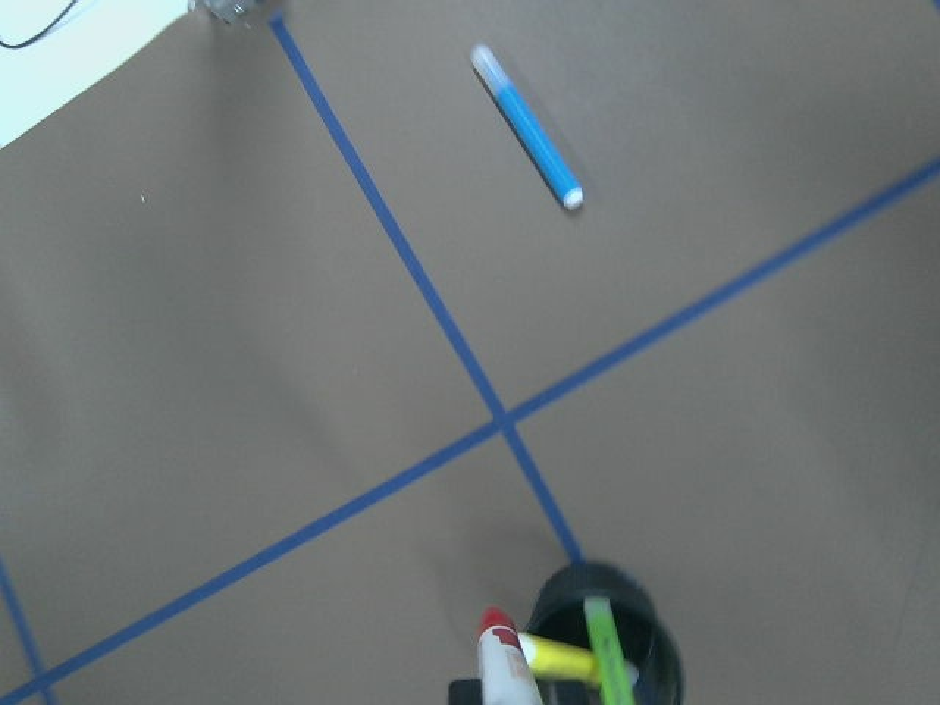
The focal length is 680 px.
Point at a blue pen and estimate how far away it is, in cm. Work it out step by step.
Position in the image: (520, 116)
Edges: (476, 46), (577, 206)
Size in the image = √((577 - 476)² + (206 - 46)²) = 189 px
Actual size ≈ 14.1 cm
Depth = focal length · actual size / size in the image = 680 · 14.1 / 189 = 50.7 cm
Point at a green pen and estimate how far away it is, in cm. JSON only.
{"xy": [598, 616], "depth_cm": 39.5}
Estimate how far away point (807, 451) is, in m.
0.446
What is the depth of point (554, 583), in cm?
44.5
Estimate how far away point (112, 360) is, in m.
0.531
